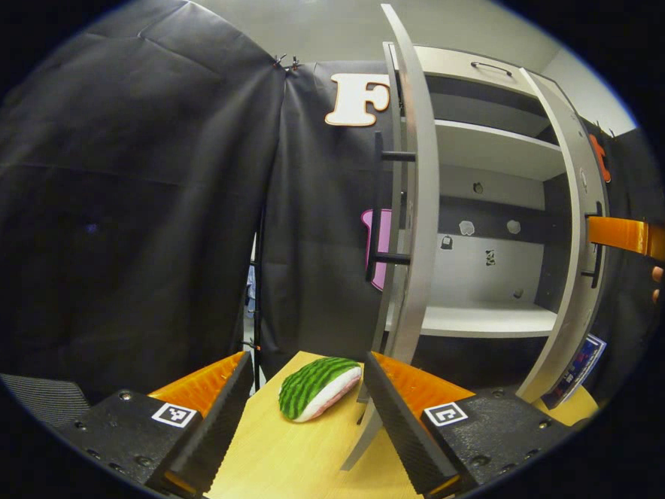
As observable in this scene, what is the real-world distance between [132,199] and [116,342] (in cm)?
33.4

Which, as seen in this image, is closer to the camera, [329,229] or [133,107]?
[133,107]

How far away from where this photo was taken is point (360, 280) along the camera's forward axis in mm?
738

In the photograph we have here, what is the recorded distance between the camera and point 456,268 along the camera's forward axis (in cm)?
61.3

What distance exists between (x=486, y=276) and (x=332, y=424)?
1.943 ft

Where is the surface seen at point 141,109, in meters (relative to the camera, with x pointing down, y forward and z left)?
(-0.337, 0.295, 0.386)

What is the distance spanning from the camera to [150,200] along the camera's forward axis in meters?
0.38

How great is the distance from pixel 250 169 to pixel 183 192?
22.8cm

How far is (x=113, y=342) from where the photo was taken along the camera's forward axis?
29.7cm

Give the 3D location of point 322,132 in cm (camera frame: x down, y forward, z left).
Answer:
(-43.7, 71.0, 2.5)

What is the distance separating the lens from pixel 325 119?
2.320 feet

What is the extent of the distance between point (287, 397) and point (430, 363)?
39.3 cm

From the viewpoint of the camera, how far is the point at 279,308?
72.8 cm

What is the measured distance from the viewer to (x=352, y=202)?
717 millimetres

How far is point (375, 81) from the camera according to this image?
0.65m

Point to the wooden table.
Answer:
(296,465)

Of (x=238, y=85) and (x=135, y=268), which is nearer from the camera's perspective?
(x=135, y=268)

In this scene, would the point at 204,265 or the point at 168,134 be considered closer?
the point at 168,134
